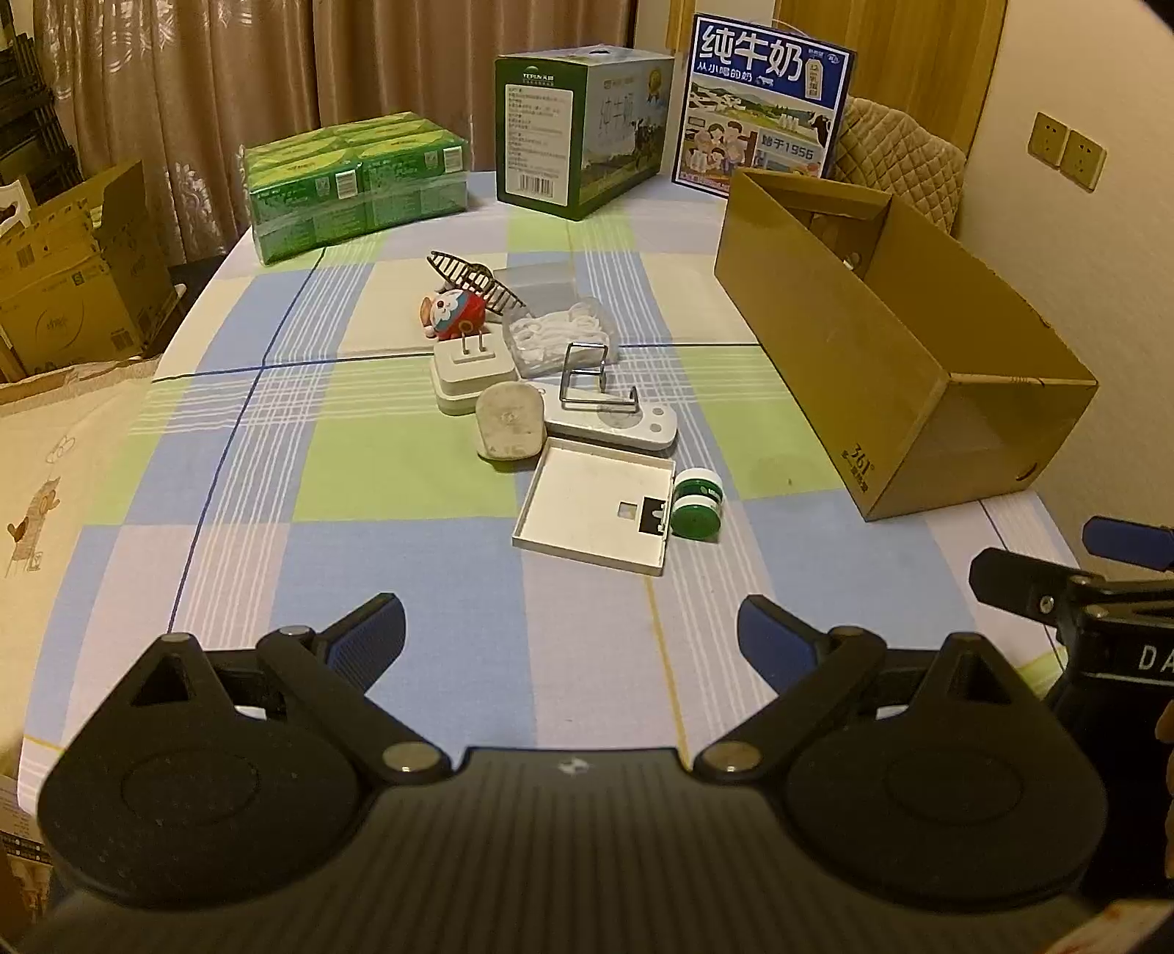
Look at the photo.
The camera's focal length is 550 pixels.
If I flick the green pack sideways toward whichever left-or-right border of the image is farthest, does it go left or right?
right
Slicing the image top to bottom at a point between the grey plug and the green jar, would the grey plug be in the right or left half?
left
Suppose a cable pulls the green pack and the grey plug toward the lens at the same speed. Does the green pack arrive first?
no
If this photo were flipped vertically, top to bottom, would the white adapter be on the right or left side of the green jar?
left
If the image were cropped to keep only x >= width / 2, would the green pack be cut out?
yes
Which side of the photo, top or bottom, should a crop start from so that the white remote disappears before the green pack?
bottom
